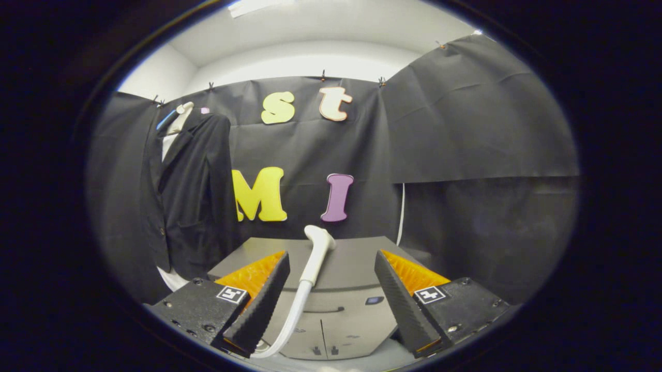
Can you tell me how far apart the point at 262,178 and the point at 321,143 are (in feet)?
1.225

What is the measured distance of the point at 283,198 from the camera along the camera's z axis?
84.9cm

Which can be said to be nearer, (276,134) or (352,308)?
(352,308)

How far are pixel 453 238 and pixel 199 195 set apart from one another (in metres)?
0.882

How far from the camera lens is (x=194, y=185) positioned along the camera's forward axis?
34.2 cm

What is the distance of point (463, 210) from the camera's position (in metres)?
0.473

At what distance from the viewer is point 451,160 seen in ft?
1.555

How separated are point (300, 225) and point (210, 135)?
682 millimetres

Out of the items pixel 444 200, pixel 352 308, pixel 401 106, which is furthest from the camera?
pixel 401 106

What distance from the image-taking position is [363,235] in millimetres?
911

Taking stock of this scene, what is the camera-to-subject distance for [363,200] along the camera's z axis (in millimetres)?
896

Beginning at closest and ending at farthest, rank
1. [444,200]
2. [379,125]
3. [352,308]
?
[352,308] < [444,200] < [379,125]

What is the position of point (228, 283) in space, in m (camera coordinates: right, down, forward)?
(-0.068, 0.069, 0.071)

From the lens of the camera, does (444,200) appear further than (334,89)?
No

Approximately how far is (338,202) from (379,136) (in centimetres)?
47.3

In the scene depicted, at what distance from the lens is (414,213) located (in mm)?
754

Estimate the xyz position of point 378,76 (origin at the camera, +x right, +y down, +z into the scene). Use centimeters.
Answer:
(28.2, -84.7, 83.1)

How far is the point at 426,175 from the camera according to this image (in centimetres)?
60.4

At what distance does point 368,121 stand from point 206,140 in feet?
2.606

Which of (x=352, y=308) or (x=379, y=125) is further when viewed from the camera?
(x=379, y=125)

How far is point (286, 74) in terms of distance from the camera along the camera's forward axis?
802 mm

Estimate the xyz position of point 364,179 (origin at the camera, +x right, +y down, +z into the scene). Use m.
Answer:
(0.154, -0.056, 0.892)

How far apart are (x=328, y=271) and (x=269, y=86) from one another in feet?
3.717
